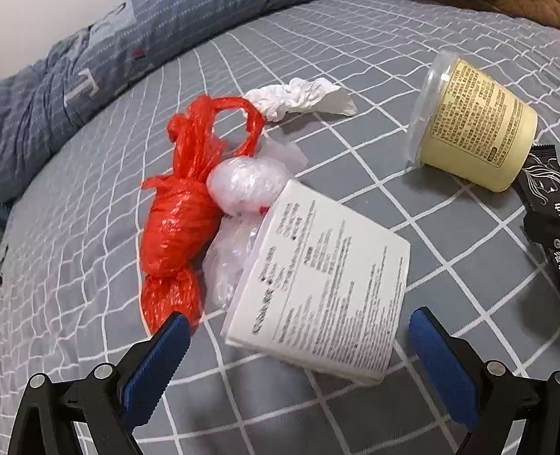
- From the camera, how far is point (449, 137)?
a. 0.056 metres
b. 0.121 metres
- b.
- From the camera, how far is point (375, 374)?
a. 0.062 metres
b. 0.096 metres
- b.
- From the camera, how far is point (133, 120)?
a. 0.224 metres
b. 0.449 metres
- b.
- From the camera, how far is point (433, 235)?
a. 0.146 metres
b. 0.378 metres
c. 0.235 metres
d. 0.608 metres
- a.
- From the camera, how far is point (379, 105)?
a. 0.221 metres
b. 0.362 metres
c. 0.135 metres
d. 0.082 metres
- a.
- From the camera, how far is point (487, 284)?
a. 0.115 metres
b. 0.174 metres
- a.
